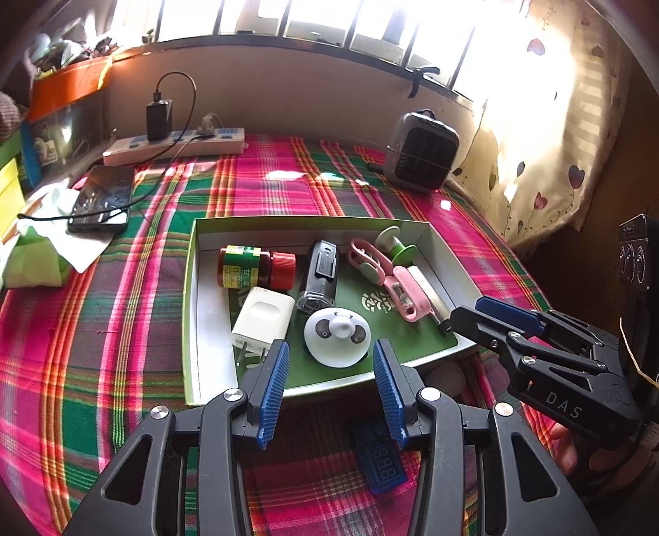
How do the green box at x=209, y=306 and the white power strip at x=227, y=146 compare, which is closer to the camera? Looking at the green box at x=209, y=306 and the white power strip at x=227, y=146, the camera sits closer to the green box.
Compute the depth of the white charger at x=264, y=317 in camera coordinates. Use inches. From where the picture was taken, the white charger at x=264, y=317 is about 6.1 inches away.
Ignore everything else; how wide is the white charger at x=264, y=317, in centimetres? The real-world width of the white charger at x=264, y=317 is close to 3.2 centimetres.
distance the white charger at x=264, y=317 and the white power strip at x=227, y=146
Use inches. The white charger at x=264, y=317 and the white power strip at x=227, y=146 sit about 12.5 inches from each other.
